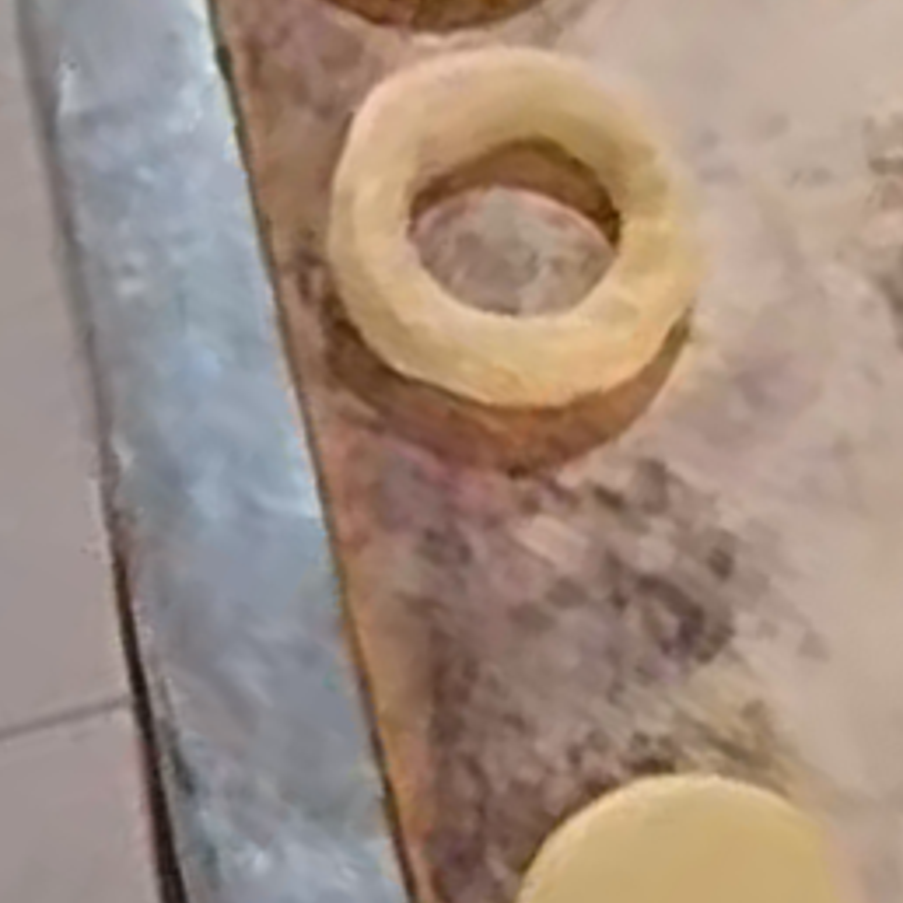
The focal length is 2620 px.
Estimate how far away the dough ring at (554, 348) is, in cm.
51.5
